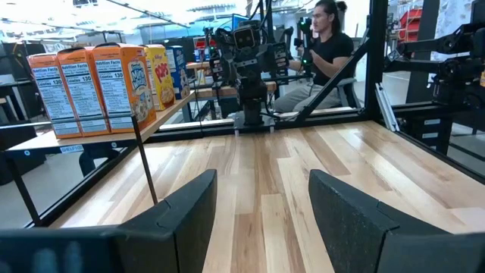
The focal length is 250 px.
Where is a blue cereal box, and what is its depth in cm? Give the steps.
Position in the image: (177, 63)
Edge pixels: (173, 46), (184, 97)
Size in the image = sqrt((184 - 173)^2 + (97 - 46)^2) = 52 px
Physical size ≈ 12.1 cm
Distance = focal length * physical size / size in the image = 250 * 12.1 / 52 = 58.2 cm
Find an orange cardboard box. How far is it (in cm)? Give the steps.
Position in the image: (76, 59)
Edge pixels: (74, 48), (91, 135)
Size in the image = sqrt((91 - 74)^2 + (135 - 48)^2) = 89 px
Physical size ≈ 12.1 cm
Distance = focal length * physical size / size in the image = 250 * 12.1 / 89 = 34.0 cm
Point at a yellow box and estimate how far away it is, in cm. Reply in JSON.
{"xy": [157, 60], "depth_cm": 48.2}
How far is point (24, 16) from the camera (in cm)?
368.2
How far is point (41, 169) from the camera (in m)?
2.928
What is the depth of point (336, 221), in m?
0.081
